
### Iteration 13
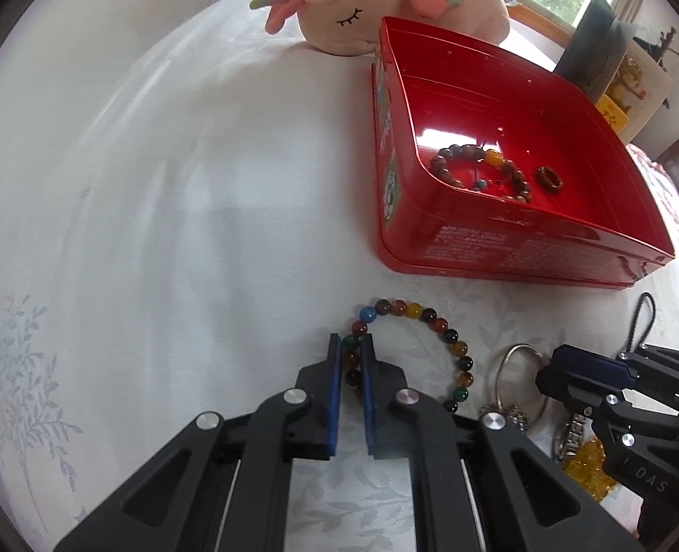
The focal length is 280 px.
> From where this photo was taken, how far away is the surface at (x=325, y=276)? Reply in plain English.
By my estimate, the surface at (x=325, y=276) is 0.142 metres from the camera.
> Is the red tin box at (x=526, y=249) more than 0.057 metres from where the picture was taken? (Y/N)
Y
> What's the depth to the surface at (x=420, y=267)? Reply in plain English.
The depth at the surface at (x=420, y=267) is 0.137 metres.
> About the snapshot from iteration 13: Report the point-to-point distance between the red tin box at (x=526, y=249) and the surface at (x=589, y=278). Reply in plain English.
The 3D distance between the red tin box at (x=526, y=249) and the surface at (x=589, y=278) comes to 0.089 metres.

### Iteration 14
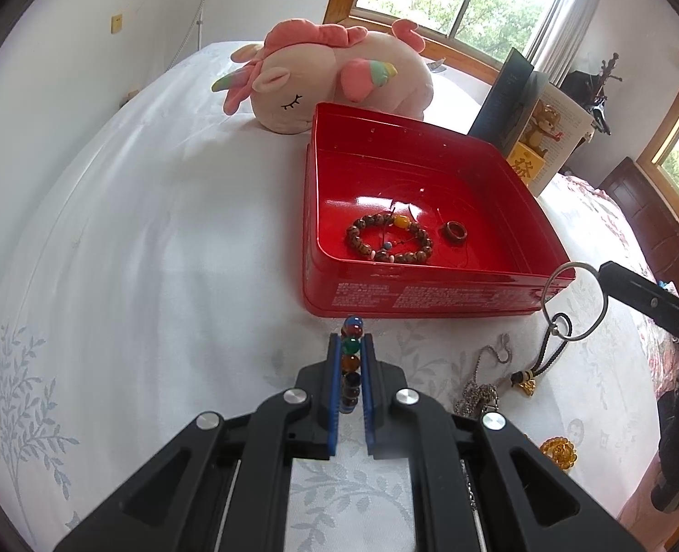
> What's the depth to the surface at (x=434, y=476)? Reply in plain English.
The range from the camera to the surface at (x=434, y=476) is 0.049 metres.
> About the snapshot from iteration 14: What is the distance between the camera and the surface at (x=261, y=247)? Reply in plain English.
The surface at (x=261, y=247) appears at a camera distance of 0.229 metres.
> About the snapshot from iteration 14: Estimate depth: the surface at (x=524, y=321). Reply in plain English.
The surface at (x=524, y=321) has a depth from the camera of 0.242 metres.

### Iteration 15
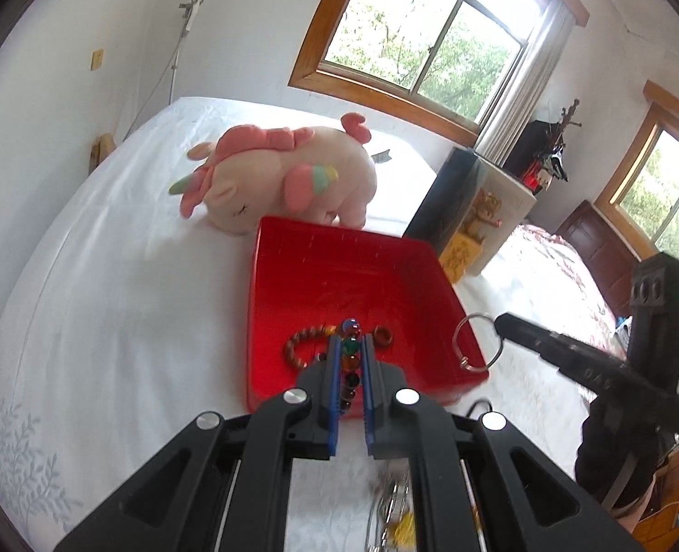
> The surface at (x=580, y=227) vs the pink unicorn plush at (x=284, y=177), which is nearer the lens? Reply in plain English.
Of the surface at (x=580, y=227) and the pink unicorn plush at (x=284, y=177), the lower depth value goes to the pink unicorn plush at (x=284, y=177).
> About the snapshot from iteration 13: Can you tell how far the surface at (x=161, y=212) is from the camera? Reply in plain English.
The distance from the camera to the surface at (x=161, y=212) is 0.153 metres.
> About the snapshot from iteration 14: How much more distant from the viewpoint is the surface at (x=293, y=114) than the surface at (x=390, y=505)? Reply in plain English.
The surface at (x=293, y=114) sits deeper in the scene than the surface at (x=390, y=505), by 0.170 metres.

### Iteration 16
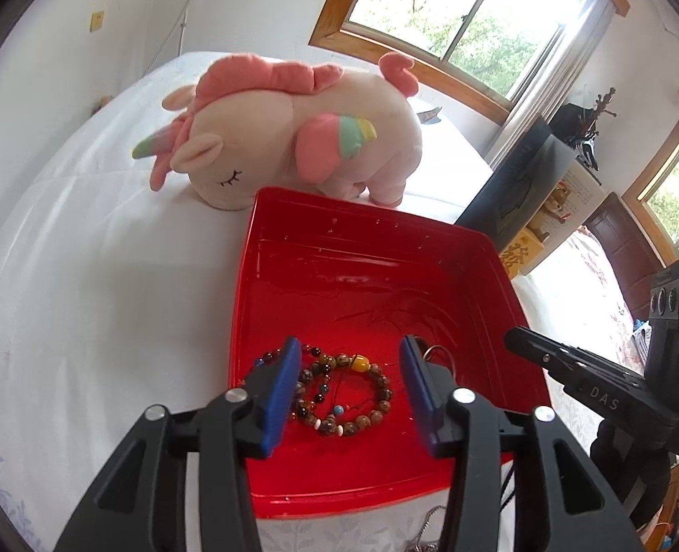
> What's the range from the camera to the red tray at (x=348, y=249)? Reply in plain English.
Seen from the camera, the red tray at (x=348, y=249) lies at a depth of 0.288 metres.
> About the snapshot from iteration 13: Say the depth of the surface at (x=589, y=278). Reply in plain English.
From where the picture was taken, the surface at (x=589, y=278) is about 0.138 metres away.
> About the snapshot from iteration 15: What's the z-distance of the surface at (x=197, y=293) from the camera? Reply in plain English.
The surface at (x=197, y=293) is at a depth of 0.304 metres.
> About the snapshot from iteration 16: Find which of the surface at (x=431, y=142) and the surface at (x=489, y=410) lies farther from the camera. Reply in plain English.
Depth comparison of the surface at (x=431, y=142) and the surface at (x=489, y=410): the farther is the surface at (x=431, y=142).
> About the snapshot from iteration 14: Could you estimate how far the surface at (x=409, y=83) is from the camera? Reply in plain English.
The surface at (x=409, y=83) appears at a camera distance of 0.316 metres.
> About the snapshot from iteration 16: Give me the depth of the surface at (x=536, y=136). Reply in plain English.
The distance between the lens and the surface at (x=536, y=136) is 0.205 metres.
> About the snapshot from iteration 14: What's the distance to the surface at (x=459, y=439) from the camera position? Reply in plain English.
By my estimate, the surface at (x=459, y=439) is 0.065 metres from the camera.
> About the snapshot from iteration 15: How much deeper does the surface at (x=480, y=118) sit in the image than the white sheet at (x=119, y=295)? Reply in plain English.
Subtracting the depth of the white sheet at (x=119, y=295) from that of the surface at (x=480, y=118) gives 1.589 metres.
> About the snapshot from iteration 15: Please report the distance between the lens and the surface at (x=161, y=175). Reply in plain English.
The depth of the surface at (x=161, y=175) is 0.434 metres.
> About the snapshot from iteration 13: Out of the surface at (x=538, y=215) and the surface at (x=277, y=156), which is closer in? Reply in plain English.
Of the surface at (x=538, y=215) and the surface at (x=277, y=156), the shallower in depth is the surface at (x=538, y=215).
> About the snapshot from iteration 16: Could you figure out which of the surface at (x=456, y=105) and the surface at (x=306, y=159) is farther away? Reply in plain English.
Measured from the camera, the farther of the surface at (x=456, y=105) and the surface at (x=306, y=159) is the surface at (x=456, y=105).
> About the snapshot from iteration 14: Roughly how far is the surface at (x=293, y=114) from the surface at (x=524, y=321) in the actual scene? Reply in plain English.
The estimated distance from the surface at (x=524, y=321) to the surface at (x=293, y=114) is 0.358 metres.
